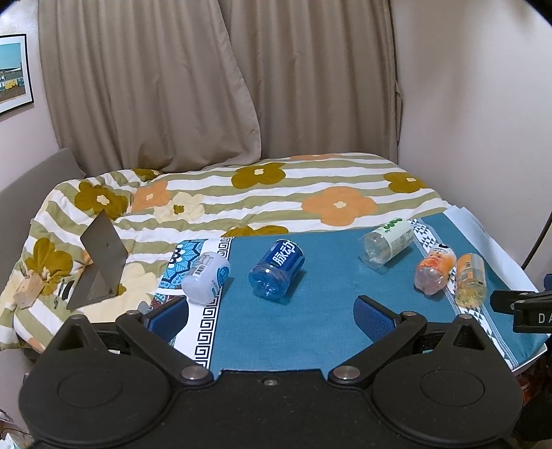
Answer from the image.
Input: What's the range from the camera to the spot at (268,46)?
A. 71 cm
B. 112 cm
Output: B.
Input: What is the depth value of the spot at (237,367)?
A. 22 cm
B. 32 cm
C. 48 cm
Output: B.
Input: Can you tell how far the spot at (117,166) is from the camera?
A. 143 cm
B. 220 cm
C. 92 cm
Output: A.
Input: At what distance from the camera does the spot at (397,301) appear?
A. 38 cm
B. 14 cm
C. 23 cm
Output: A.
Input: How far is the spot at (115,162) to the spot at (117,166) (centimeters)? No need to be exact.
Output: 4 cm
